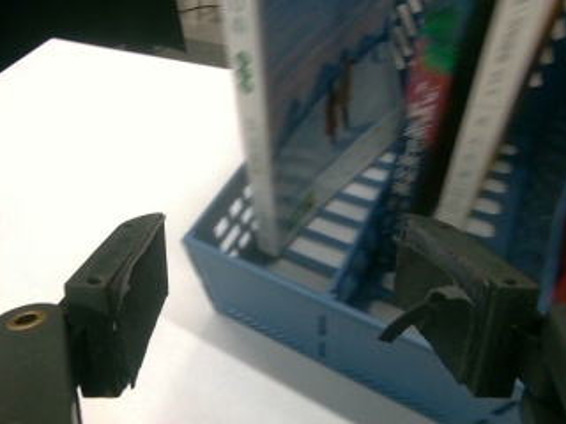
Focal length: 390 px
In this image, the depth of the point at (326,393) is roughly 236 millimetres.
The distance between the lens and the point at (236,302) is 240 millimetres.
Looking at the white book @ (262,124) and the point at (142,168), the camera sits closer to the white book @ (262,124).
